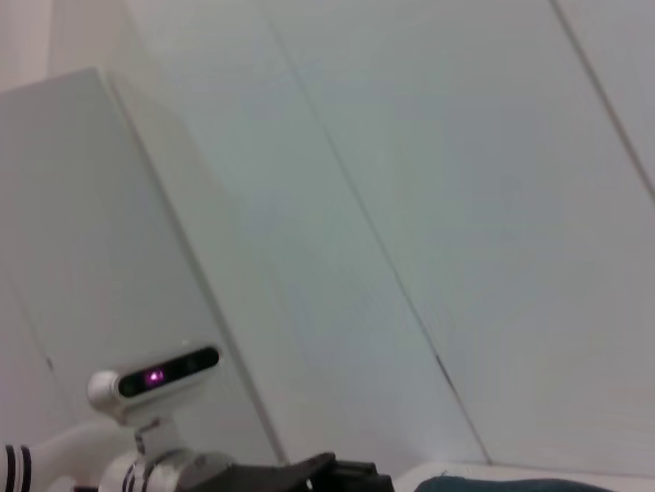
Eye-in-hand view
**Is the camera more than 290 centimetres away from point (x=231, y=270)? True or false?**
false

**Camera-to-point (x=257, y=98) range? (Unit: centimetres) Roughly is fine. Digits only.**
100

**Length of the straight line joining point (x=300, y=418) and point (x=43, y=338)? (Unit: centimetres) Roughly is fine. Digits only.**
66

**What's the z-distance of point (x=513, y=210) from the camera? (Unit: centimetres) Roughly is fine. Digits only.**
63

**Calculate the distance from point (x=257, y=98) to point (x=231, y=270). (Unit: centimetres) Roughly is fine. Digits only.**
48

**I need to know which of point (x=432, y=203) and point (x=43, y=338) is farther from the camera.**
point (x=43, y=338)

